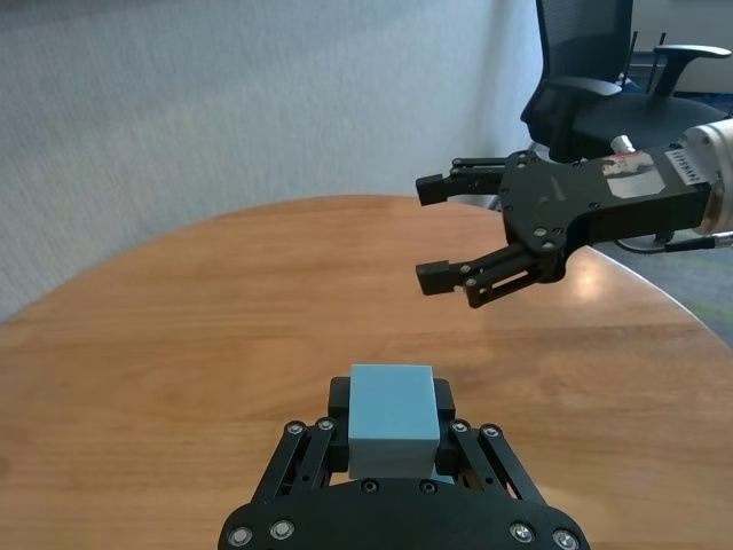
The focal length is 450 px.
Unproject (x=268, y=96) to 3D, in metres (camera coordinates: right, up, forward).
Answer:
(-0.127, 0.251, 0.615)

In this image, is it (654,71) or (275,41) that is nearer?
(275,41)

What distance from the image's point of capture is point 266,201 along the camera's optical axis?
666mm

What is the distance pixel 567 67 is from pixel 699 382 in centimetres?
154.0

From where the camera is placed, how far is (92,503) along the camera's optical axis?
0.259 meters

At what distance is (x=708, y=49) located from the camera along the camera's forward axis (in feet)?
4.800

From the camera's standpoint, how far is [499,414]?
0.285 meters

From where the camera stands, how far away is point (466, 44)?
120.8 cm

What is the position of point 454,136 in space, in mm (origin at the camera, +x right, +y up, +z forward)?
(270, 415, 1303)

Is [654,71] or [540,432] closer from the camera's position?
[540,432]

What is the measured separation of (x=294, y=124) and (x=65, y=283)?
38.9 cm

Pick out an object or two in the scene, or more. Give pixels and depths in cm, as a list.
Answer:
- black office chair (583,93): 129.0 cm

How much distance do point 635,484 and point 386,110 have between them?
81.5cm

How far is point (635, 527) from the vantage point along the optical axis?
0.745ft

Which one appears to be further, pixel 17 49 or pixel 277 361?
pixel 17 49

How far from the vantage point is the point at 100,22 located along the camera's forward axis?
0.406m

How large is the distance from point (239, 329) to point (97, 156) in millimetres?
236

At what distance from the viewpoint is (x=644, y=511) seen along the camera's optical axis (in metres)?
0.233
